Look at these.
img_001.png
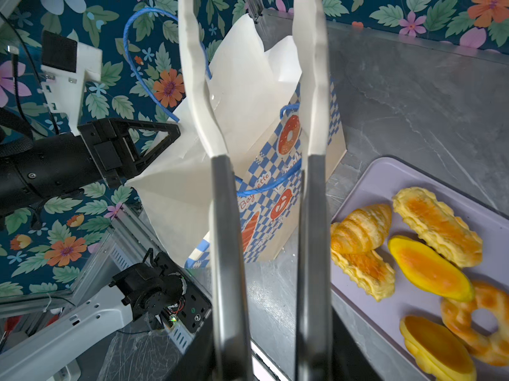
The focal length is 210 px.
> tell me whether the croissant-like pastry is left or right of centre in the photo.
Right.
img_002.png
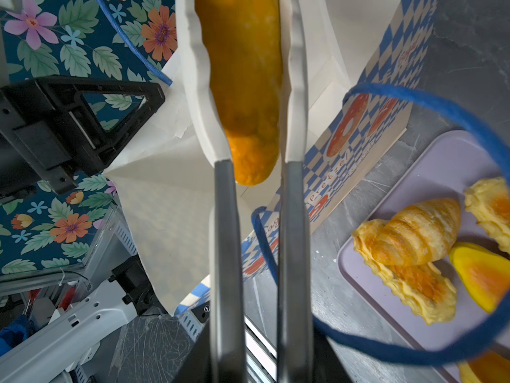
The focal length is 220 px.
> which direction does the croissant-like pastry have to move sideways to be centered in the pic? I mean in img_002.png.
Left.
